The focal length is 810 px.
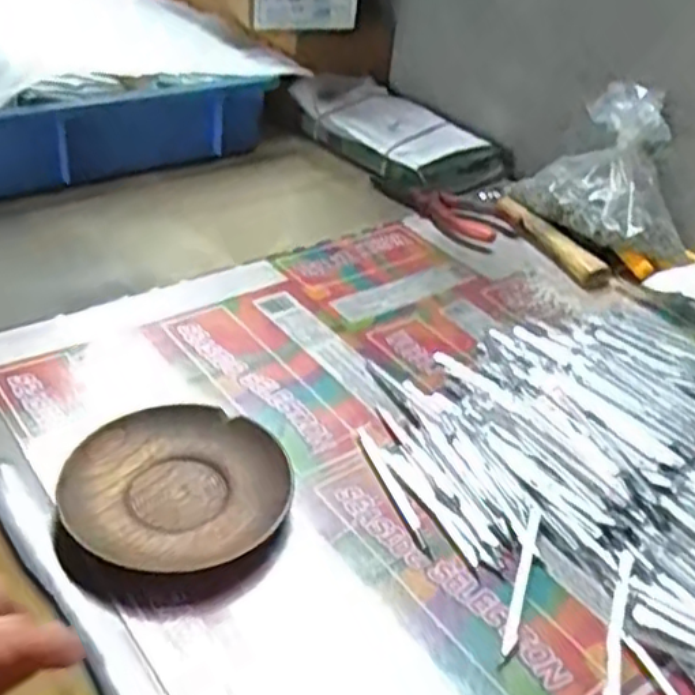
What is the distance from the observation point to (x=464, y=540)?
0.416 meters

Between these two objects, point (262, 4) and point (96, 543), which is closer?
point (96, 543)

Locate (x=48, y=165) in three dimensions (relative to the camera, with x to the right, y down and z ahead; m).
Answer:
(-0.243, -0.147, 0.655)

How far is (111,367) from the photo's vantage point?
0.508 m

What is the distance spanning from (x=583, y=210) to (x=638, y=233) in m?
0.048

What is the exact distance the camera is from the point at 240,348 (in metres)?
0.538

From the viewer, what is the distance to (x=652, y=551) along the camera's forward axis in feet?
1.348

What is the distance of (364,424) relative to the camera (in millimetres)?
483

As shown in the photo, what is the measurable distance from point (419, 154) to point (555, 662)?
0.496 meters

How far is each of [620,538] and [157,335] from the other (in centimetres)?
31.2

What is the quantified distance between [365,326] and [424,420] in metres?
0.106

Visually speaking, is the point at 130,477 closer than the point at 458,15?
Yes

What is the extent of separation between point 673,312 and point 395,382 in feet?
0.803

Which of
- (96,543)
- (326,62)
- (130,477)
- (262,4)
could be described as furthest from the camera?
(326,62)

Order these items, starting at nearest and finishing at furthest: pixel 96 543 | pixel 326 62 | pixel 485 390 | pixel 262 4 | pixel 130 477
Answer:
pixel 96 543, pixel 130 477, pixel 485 390, pixel 262 4, pixel 326 62

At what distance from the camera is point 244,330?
55.0 centimetres

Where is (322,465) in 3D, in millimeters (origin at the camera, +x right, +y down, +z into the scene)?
(-14, 67, 454)

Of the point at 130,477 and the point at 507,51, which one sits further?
the point at 507,51

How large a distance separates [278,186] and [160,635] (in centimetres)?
44.0

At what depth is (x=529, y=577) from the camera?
401mm

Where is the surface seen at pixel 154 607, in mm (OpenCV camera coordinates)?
(-89, 120, 368)

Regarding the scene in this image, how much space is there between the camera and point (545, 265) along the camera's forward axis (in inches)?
25.87

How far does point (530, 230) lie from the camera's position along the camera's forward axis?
0.684 m
